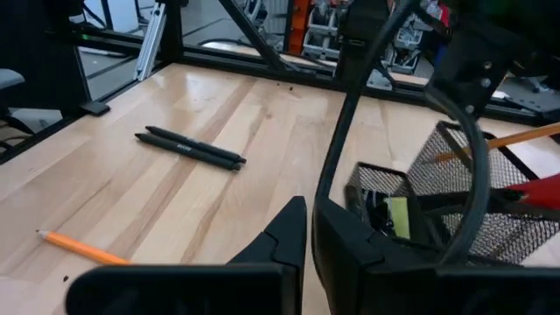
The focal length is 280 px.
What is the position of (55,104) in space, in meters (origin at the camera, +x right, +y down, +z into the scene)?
(-1.430, -0.346, 1.774)

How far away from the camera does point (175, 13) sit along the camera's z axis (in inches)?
20.78

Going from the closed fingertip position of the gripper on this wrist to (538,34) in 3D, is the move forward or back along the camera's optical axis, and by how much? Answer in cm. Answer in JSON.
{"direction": "forward", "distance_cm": 6.6}

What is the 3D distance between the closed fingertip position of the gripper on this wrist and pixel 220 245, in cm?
15.8

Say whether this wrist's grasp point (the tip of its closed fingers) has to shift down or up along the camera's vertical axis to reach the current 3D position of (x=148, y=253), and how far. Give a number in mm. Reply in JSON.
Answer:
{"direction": "down", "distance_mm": 58}

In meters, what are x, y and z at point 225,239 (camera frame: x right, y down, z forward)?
(-0.049, 0.070, 0.248)

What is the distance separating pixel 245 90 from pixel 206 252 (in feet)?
1.104

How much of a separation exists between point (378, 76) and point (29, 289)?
0.584 meters

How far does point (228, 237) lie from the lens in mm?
249

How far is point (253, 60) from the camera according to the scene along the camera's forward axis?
0.579 m

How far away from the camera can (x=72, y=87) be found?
5.679 ft

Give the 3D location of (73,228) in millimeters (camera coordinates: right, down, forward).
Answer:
(-177, 59, 239)

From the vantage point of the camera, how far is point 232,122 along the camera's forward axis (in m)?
0.407

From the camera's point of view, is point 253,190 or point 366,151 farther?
point 366,151

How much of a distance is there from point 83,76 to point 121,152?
1.814m

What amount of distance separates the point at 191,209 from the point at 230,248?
0.059m

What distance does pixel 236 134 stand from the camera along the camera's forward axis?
0.385 metres

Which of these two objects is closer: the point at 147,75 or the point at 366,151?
the point at 366,151

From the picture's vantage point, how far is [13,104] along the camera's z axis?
175.6cm

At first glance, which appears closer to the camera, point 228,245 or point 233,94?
point 228,245

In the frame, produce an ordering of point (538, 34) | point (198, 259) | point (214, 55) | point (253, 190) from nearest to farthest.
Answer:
point (538, 34)
point (198, 259)
point (253, 190)
point (214, 55)

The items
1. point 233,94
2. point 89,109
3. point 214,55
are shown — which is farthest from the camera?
point 214,55

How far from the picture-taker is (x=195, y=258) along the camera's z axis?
0.229m

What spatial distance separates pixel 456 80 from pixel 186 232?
0.244 m

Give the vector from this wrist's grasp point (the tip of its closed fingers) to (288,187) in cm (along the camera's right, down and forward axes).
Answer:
(-0.3, 1.3, 20.2)

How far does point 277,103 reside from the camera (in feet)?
1.557

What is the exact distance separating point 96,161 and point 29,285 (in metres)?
0.143
